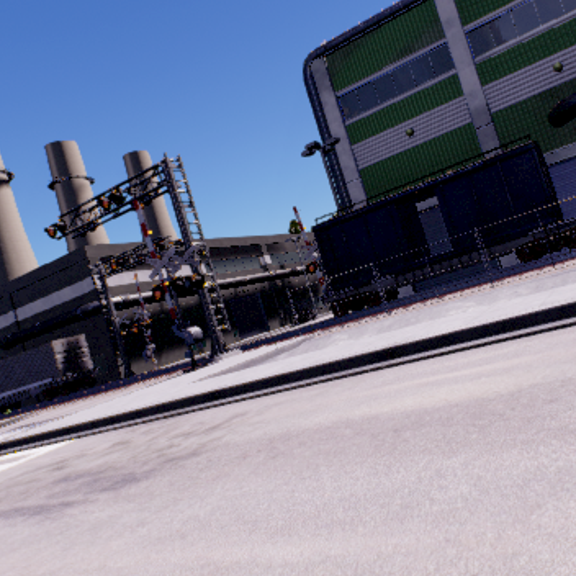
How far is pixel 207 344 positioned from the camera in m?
51.6

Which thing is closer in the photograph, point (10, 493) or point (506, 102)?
point (10, 493)

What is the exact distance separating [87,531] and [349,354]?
549cm

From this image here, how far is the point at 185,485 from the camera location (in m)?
5.43

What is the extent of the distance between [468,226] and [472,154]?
21.1 ft

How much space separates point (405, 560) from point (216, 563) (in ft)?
4.23

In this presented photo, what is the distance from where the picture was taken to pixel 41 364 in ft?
134

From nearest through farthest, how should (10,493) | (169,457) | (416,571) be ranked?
1. (416,571)
2. (169,457)
3. (10,493)

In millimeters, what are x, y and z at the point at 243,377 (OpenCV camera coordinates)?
(-915, 1983, 12220)

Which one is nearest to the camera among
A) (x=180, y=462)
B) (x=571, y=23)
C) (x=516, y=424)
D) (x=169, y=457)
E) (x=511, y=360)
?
(x=516, y=424)

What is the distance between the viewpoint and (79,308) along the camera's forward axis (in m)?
43.2

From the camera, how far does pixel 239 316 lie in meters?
56.6

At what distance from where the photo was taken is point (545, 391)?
4.32 m

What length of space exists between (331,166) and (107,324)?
69.3ft

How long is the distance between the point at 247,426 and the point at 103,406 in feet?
37.3

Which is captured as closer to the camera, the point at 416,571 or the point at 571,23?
the point at 416,571

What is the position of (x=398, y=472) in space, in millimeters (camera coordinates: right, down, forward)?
(806, 1303, 3707)

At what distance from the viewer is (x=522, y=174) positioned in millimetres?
20168

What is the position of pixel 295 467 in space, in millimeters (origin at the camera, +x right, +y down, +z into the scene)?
(101, 1565, 4724)

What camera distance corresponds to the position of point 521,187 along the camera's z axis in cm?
2028

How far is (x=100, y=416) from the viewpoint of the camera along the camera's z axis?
13.6m

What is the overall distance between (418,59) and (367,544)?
2882 centimetres

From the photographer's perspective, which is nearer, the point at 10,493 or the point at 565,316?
the point at 565,316
